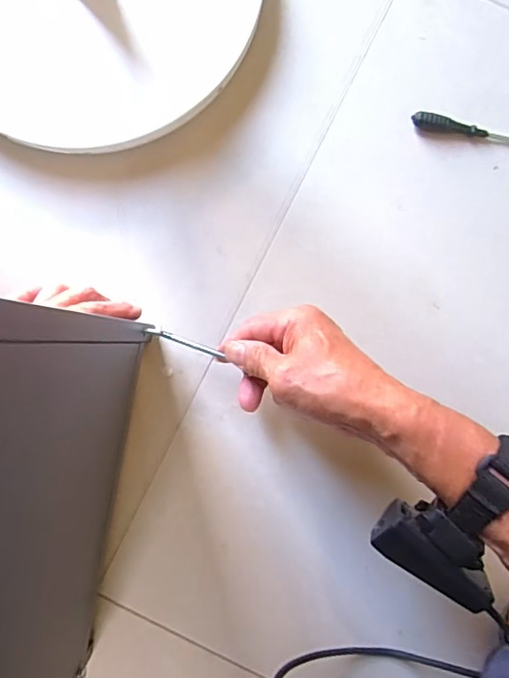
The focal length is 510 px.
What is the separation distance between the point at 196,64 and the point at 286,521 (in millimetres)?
379

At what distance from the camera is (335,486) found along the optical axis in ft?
1.39

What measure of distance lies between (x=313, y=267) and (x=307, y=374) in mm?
134

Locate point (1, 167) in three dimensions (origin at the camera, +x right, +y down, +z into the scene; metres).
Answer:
(-0.216, -0.146, 0.432)

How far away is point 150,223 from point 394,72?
0.806 feet

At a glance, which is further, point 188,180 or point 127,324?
point 188,180

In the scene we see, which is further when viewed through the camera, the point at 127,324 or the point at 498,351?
the point at 498,351

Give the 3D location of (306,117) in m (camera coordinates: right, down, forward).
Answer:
(0.045, -0.190, 0.431)

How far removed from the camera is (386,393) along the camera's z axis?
1.026ft

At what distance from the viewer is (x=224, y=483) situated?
428 millimetres

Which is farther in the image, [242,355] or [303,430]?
[303,430]

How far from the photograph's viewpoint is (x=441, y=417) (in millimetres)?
302

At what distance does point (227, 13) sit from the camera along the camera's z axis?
0.40m

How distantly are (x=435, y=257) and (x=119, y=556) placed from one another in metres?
0.36

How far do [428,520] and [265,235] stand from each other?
25.2 centimetres

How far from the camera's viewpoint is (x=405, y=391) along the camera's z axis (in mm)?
317

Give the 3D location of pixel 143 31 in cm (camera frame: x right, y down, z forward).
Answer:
(-8.7, -24.4, 39.8)

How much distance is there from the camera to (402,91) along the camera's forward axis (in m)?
0.43

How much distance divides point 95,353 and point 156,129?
18.7cm

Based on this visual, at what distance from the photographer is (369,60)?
43.2cm

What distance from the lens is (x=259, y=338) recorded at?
14.53 inches
